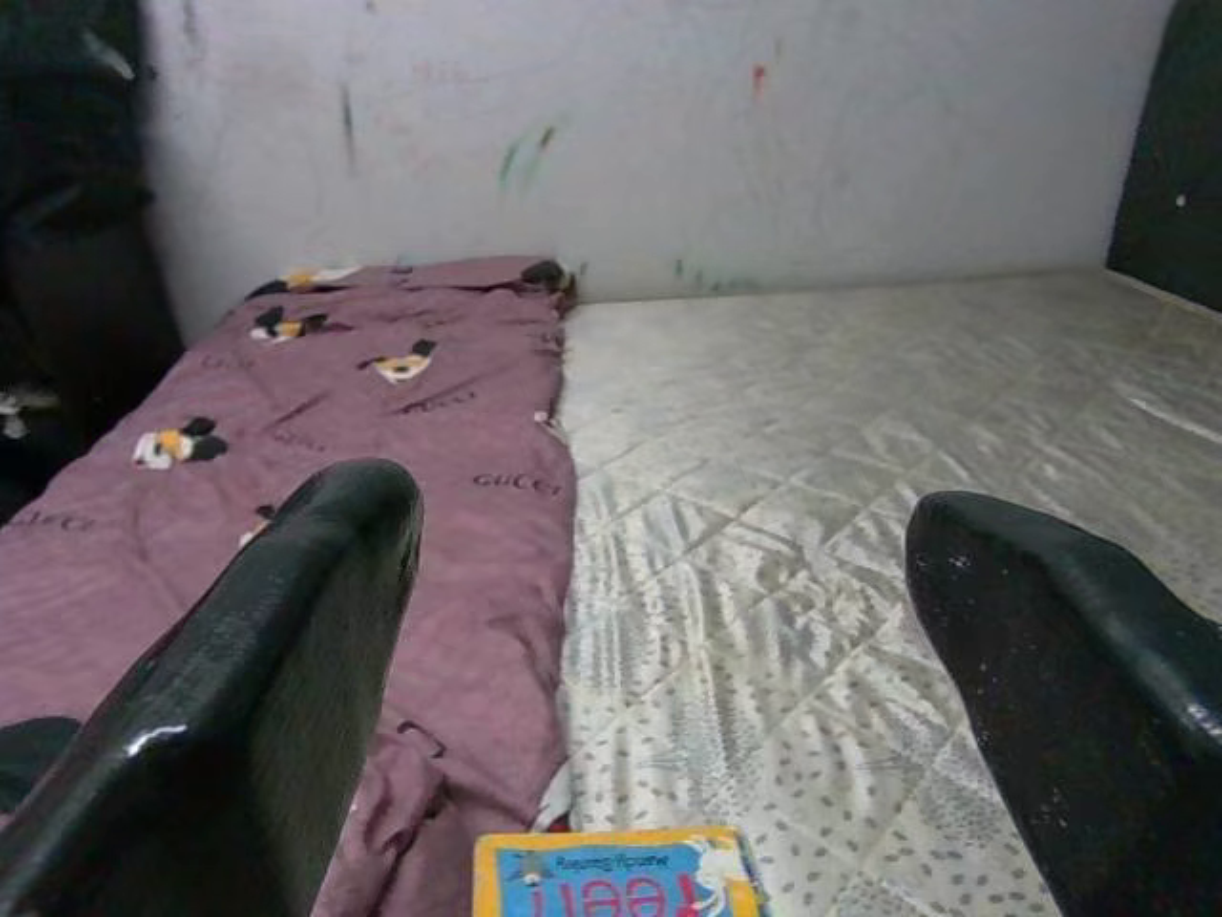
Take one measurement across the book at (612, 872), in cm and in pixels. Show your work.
Actual size ≈ 16.0 cm
Opposite edges: (476, 872), (751, 872)
Apparent size = 751 - 476 = 275 px
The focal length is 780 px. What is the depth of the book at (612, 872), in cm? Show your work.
Distance from the camera = focal length × actual size / apparent size = 780 × 16.0 / 275 = 45.4 cm
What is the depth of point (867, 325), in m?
1.296
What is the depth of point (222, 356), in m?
1.201
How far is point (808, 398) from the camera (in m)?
1.049
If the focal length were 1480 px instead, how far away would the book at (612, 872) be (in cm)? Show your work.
Distance from the camera = focal length × actual size / apparent size = 1480 × 16.0 / 275 = 86.1 cm
